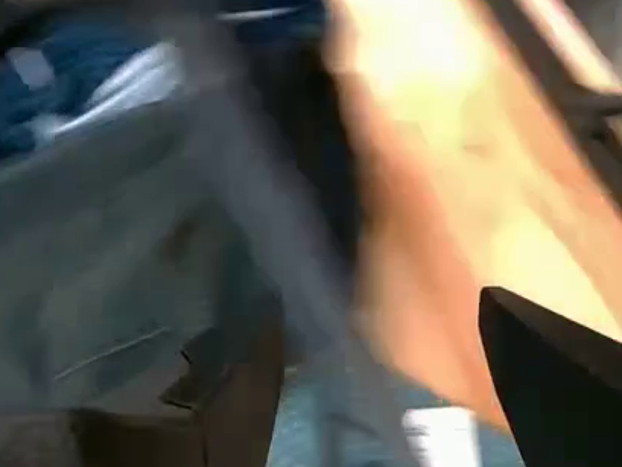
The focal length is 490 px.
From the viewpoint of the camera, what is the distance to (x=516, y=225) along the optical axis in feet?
1.017

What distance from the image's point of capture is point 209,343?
78 millimetres

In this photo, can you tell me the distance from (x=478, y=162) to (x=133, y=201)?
26.6 centimetres

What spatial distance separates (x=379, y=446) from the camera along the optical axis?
289mm

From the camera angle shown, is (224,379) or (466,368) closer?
(224,379)

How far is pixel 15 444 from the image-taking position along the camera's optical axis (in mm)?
36

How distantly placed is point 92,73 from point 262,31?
0.553ft

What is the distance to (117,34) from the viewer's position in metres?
0.451

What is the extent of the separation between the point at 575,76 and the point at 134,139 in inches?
13.21

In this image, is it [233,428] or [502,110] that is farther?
[502,110]

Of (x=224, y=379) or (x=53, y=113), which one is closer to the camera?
(x=224, y=379)

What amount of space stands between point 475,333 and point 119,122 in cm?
32.7

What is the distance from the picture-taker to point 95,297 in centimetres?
38.5

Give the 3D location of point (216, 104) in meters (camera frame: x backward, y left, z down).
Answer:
(-0.224, 0.042, -0.058)

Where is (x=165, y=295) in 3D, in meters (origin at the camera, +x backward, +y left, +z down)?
(-0.368, 0.106, 0.045)

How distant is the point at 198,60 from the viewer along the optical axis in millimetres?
213

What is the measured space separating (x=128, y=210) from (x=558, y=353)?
14.81 inches

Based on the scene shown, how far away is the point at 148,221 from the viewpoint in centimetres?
39.1

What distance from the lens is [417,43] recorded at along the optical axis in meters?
0.370

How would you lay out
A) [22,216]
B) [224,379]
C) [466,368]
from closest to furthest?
[224,379] → [466,368] → [22,216]

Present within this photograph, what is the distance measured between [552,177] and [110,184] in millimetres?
336

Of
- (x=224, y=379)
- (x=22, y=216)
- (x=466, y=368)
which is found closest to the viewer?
(x=224, y=379)

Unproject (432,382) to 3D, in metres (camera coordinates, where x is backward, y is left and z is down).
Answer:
(-0.303, -0.076, 0.093)
